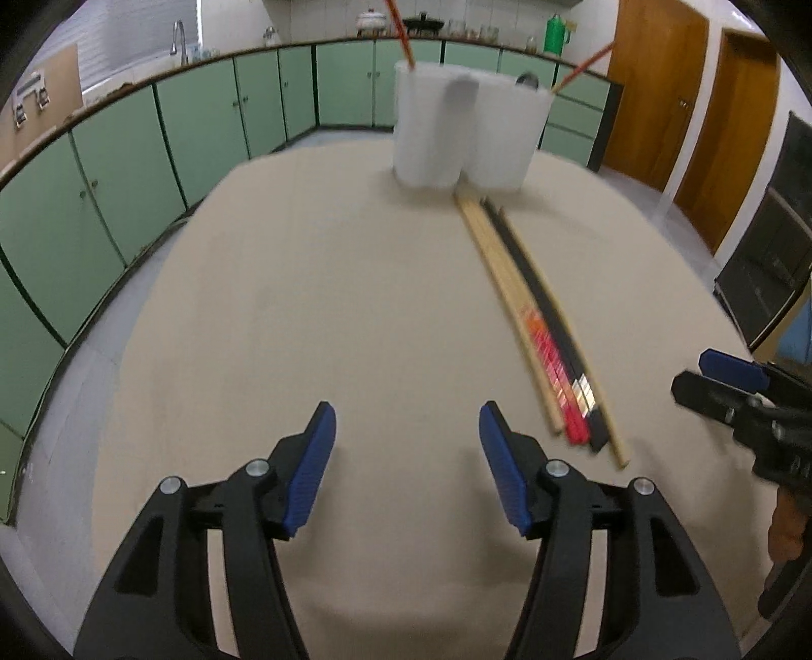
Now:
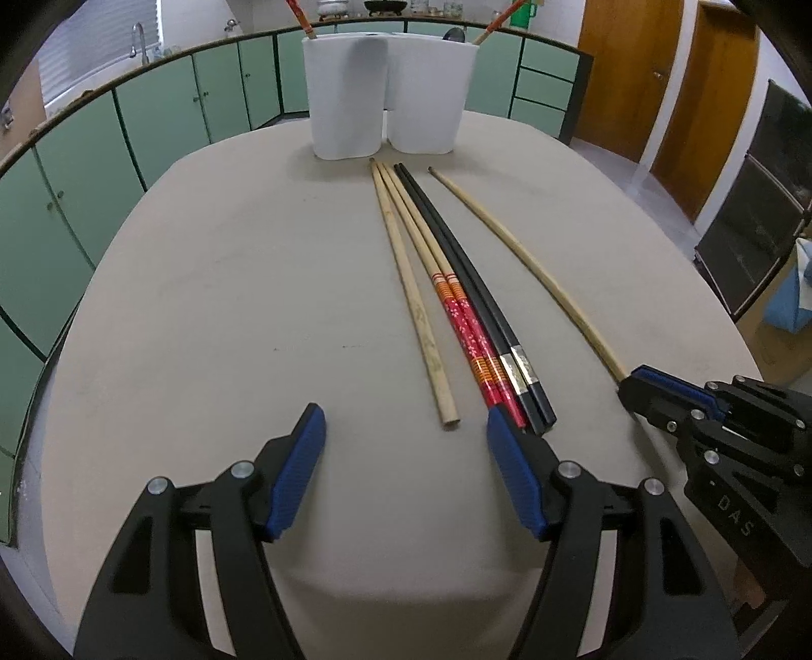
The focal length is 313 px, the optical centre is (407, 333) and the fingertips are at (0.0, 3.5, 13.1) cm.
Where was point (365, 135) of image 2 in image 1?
[449, 168]
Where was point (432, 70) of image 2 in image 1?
[511, 113]
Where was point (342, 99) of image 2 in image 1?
[434, 133]
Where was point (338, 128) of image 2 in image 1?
[426, 159]
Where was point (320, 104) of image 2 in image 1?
[411, 136]
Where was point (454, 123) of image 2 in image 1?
[525, 164]
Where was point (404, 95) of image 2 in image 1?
[483, 133]
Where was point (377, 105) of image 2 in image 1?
[463, 142]
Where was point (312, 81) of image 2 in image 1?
[407, 114]
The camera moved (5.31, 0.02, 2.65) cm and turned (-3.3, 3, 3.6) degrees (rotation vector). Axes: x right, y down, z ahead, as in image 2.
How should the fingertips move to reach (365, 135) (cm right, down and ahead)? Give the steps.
Match in image 1: (449, 168)
Lens distortion: too large to triangulate
Estimated depth: about 24.2 cm
Right of the camera: about -3.8 cm
Down from the camera: about -18.0 cm
Offset = (right, down, depth) - fingertips = (-3.8, -18.0, 24.2) - (0.0, 3.5, 13.1) = (-3.8, -21.5, 11.1) cm
Between the fingers? no
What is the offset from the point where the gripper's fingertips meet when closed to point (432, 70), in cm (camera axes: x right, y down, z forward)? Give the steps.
Match in image 1: (511, 113)
Lens distortion: too large to triangulate
Estimated depth: about 19.3 cm
Right of the camera: about 2.1 cm
Down from the camera: about -22.1 cm
Offset = (right, down, depth) - fingertips = (2.1, -22.1, 19.3) - (0.0, 3.5, 13.1) = (2.1, -25.6, 6.2) cm
Between the fingers? no
